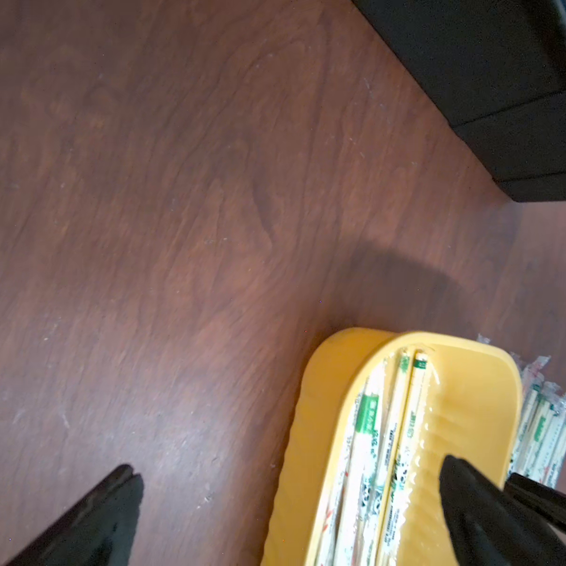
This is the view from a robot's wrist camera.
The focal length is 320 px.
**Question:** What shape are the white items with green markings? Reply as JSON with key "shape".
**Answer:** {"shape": "long and thin"}

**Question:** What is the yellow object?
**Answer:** It is an open plastic container with rounded corners.

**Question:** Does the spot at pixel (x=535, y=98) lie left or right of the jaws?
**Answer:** Right.

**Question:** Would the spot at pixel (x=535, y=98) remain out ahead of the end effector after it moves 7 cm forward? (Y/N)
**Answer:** Y.

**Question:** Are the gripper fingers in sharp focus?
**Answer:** No, they look blurry.

